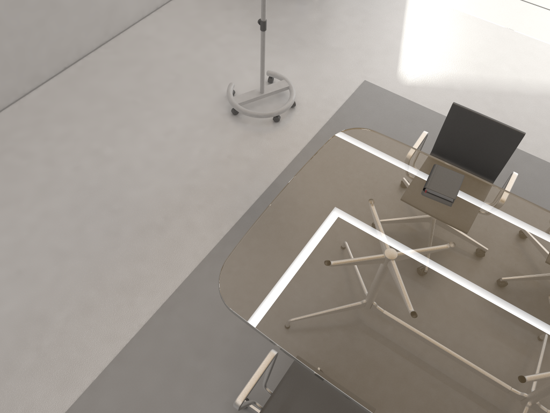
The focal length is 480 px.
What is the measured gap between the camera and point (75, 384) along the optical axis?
2.51 m

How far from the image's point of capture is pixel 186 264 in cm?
295

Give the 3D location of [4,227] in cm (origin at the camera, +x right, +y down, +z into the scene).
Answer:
(-174, 14, 306)

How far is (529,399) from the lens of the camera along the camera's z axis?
185 centimetres

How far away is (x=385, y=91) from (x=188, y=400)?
2.82 metres

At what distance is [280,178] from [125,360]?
1.55 meters

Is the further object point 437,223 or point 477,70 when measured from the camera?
point 477,70

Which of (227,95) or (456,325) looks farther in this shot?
(227,95)

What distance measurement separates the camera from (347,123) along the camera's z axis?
3.72 metres

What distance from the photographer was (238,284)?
2.09m

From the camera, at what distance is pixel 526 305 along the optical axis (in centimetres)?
208

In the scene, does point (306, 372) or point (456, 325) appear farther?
point (306, 372)

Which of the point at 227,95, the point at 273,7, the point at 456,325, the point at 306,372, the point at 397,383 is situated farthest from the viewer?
the point at 273,7

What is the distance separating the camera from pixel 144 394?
8.17ft

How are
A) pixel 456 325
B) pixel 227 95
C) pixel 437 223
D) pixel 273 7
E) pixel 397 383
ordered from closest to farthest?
pixel 397 383 → pixel 456 325 → pixel 437 223 → pixel 227 95 → pixel 273 7

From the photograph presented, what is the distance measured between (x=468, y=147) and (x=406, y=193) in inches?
26.9

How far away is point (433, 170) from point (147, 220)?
181 centimetres

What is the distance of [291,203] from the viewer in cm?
236

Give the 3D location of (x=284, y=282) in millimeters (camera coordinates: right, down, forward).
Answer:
(41, 333, 2102)

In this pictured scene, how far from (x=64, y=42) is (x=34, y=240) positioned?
1772mm

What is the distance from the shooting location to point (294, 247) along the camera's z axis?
2.21m

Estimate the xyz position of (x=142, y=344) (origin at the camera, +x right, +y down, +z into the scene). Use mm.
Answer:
(-735, 765, 2645)

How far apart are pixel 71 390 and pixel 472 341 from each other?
1999mm
